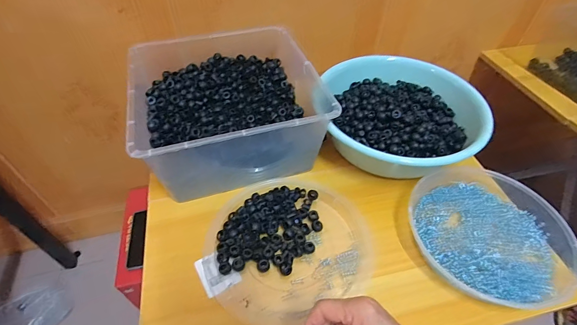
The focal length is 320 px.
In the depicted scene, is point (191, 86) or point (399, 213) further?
point (191, 86)

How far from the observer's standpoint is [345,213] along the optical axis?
1.669ft

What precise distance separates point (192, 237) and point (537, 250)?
511 mm

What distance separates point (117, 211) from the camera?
0.93 metres

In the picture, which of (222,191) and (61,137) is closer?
(222,191)

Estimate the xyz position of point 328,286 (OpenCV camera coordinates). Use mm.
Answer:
(54, 168, 429)

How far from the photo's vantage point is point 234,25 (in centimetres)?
66.2

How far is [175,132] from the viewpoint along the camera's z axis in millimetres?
528

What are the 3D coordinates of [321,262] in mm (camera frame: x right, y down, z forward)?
(47, 142, 454)

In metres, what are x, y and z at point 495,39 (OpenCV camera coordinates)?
(0.555, -0.330, 0.852)

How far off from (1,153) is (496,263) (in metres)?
0.99

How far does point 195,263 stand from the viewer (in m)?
0.45

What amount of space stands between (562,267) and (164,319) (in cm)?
54.7

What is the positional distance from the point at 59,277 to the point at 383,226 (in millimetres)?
950

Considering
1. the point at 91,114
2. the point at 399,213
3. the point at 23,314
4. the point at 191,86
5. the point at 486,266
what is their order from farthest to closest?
the point at 23,314 > the point at 91,114 > the point at 191,86 > the point at 399,213 > the point at 486,266

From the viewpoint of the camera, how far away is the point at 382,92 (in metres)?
0.60

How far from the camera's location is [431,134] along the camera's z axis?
54.6cm

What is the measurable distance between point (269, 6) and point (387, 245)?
0.52 m

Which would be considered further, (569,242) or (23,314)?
(23,314)

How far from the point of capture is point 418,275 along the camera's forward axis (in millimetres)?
445

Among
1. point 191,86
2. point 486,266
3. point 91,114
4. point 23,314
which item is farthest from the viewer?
point 23,314

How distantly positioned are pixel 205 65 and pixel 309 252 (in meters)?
0.41

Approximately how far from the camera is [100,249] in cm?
98.2
